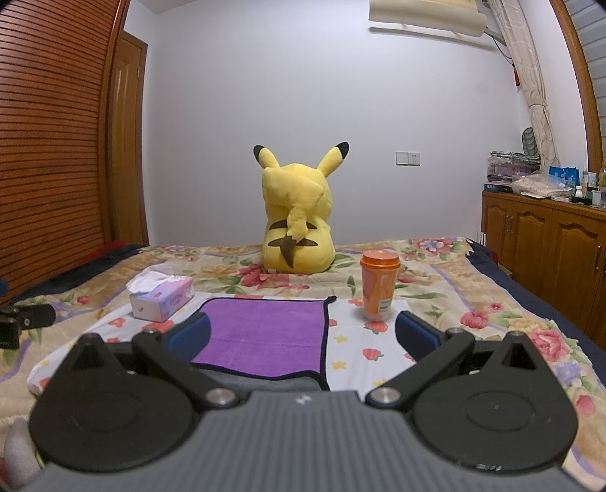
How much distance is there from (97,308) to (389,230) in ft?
5.77

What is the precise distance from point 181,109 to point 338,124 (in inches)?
46.70

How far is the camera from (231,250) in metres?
1.19

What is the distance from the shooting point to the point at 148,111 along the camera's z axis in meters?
1.82

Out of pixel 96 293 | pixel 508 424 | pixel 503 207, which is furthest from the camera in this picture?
pixel 503 207

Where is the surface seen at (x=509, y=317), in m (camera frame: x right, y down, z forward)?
(0.487, 0.165, 0.525)

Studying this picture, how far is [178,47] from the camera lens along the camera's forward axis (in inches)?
65.62

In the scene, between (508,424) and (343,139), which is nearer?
(508,424)

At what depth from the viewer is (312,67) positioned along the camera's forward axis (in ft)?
5.44

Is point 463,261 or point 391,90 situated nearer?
point 463,261

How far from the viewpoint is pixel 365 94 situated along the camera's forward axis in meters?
1.68

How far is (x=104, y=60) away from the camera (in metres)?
0.76

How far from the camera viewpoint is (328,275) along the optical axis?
0.86 meters

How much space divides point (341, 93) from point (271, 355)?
1.78 meters

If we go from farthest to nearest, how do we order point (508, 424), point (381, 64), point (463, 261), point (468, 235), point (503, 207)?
point (468, 235), point (381, 64), point (503, 207), point (463, 261), point (508, 424)

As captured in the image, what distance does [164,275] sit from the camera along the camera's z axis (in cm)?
63.4

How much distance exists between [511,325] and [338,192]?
4.914ft

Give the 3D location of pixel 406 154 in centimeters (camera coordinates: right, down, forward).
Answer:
(68.7, -64.0, 175.1)

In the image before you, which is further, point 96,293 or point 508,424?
point 96,293

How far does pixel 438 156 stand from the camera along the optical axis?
67.71 inches

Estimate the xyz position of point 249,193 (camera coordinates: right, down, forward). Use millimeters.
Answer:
(-394, -385, 1914)

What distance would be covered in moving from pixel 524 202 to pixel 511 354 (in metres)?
1.68

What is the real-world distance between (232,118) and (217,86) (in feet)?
0.98
